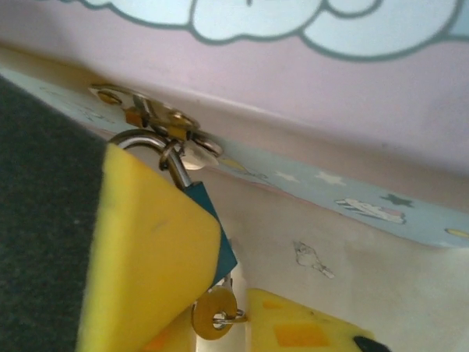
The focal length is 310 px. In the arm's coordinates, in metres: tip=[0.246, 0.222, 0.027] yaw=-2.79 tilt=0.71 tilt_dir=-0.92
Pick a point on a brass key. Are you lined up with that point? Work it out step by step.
Brass key: pixel (213, 314)
Where the gripper would land, going straight down: (221, 304)
Offset right in the image ≈ 0.001 m
Offset up in the image ≈ -0.001 m
Image right, in the arm's axes = (cos(yaw), sin(yaw)) = (cos(-2.79), sin(-2.79)) = (-0.939, -0.344)
Image up, in the arm's axes = (-sin(yaw), cos(yaw)) = (0.344, -0.939)
Move = offset right × image right + offset up × image up = 0.001 × (-0.939, -0.344) + (-0.001) × (0.344, -0.939) = (-0.001, 0.001) m
New position = tip + move = (0.246, 0.222) + (-0.001, 0.001) = (0.245, 0.223) m
Length of the move = √((-0.001)² + 0.001²) = 0.001 m
Lined up (within 0.02 m)? 0.001 < 0.02, so yes
